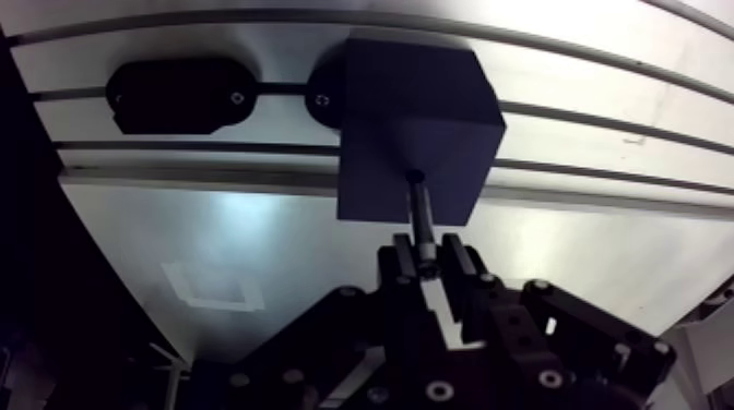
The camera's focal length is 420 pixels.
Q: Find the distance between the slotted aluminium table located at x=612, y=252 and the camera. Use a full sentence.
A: Seen from the camera, the slotted aluminium table located at x=612, y=252 lies at a depth of 359 mm.
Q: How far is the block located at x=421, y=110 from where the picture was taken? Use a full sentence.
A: The range from the camera to the block located at x=421, y=110 is 180 mm.
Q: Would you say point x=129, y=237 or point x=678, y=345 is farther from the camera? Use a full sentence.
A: In terms of distance to the camera, between point x=129, y=237 and point x=678, y=345 the larger belongs to point x=678, y=345.
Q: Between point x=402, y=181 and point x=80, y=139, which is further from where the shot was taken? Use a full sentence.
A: Of point x=80, y=139 and point x=402, y=181, the more distant from the viewpoint is point x=80, y=139.
